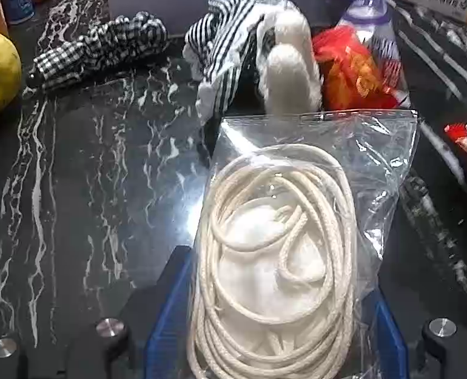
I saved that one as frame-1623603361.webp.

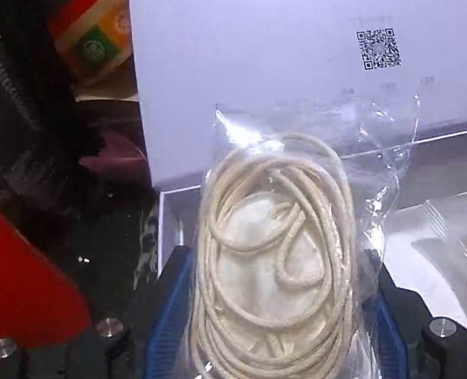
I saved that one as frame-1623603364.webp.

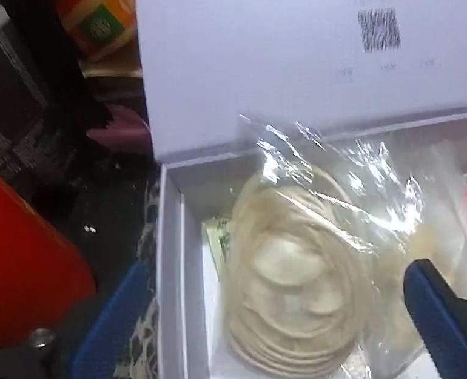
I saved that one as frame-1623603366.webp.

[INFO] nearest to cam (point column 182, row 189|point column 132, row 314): Point column 132, row 314
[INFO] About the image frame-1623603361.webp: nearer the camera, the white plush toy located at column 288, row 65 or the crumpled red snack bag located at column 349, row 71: The white plush toy
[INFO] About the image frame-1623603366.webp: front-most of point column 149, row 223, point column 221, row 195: Point column 221, row 195
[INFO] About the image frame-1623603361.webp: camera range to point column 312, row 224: 4 inches
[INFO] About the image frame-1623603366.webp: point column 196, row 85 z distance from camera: 6 inches
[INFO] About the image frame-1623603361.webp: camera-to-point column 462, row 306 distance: 5 inches
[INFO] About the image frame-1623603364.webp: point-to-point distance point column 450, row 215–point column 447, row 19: 4 inches
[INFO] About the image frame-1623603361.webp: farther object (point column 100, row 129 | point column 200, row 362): Point column 100, row 129
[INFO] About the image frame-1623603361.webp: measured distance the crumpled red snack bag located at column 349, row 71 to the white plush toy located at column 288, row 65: 2 inches
